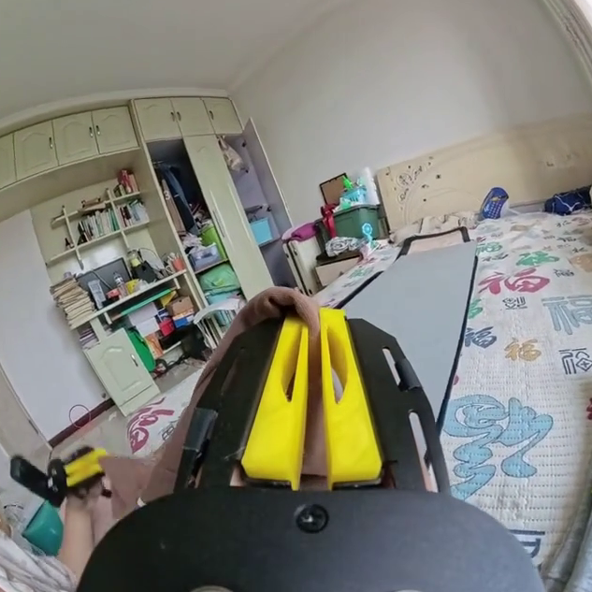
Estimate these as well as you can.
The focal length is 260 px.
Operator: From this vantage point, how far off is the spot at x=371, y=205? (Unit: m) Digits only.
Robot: 3.436
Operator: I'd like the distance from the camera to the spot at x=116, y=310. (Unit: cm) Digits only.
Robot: 331.7
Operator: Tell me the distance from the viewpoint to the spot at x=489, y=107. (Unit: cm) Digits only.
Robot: 211.9
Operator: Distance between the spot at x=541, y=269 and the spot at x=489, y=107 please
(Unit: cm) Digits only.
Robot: 268.2
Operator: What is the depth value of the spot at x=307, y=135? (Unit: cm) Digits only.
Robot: 392.2
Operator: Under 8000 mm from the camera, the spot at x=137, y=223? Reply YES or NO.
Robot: YES
